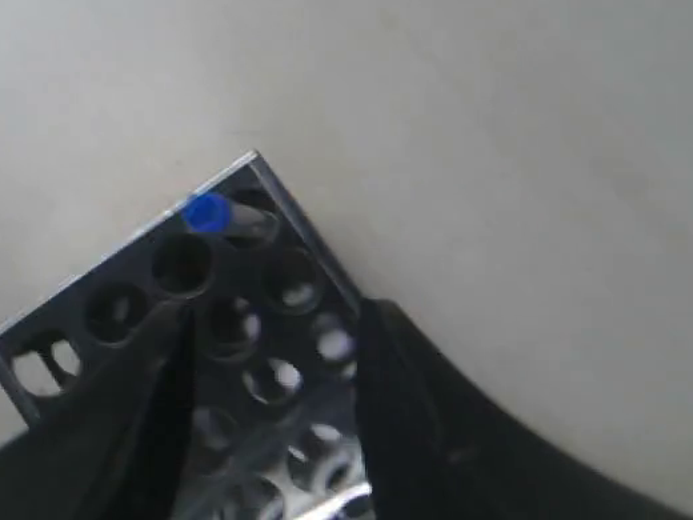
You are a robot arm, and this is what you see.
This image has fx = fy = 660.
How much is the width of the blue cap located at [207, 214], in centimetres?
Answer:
Looks like 1.4 cm.
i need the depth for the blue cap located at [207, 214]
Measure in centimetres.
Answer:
About 18.4 cm.
